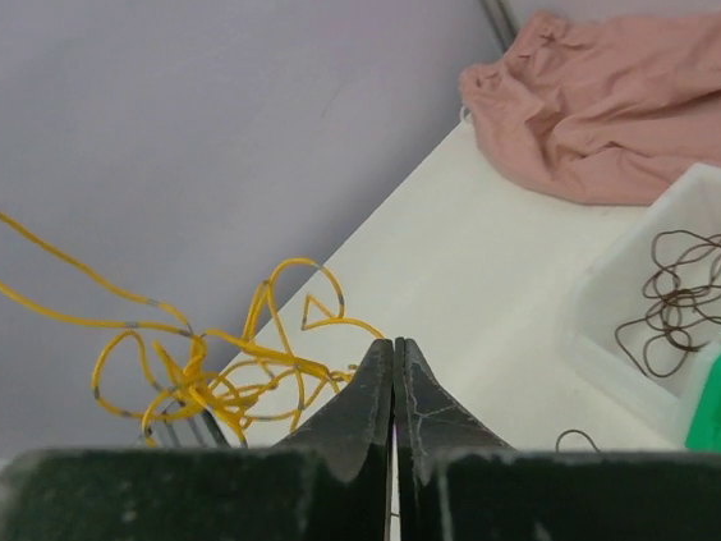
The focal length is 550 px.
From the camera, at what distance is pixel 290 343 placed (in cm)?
71.1

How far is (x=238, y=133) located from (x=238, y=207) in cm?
9.6

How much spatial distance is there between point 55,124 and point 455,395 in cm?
51.8

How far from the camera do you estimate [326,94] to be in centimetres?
76.8

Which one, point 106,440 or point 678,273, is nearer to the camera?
point 678,273

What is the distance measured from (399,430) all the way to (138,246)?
0.68m

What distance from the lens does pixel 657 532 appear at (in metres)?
0.03

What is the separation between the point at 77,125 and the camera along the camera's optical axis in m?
0.64

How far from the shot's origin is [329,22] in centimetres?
74.1

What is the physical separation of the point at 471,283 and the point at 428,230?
0.13 meters

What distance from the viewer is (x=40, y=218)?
648 mm

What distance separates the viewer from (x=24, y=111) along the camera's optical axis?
2.013ft

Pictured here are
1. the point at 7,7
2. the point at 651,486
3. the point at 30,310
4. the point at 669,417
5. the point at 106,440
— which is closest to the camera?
the point at 651,486

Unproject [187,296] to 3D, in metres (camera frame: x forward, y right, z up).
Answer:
(0.755, -0.229, -0.035)

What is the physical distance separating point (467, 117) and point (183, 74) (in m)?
0.40

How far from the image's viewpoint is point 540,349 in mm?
481

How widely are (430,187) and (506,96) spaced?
154 millimetres

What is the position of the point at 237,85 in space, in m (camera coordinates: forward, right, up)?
(0.709, -0.153, 0.232)

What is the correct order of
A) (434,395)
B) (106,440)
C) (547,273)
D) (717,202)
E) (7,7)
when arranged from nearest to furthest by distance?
1. (434,395)
2. (717,202)
3. (547,273)
4. (7,7)
5. (106,440)

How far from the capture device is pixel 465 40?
0.85m

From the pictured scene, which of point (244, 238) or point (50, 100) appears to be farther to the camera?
point (244, 238)

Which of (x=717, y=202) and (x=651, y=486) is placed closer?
(x=651, y=486)

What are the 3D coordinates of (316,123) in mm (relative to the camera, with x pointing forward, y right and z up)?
(771, -59, 202)
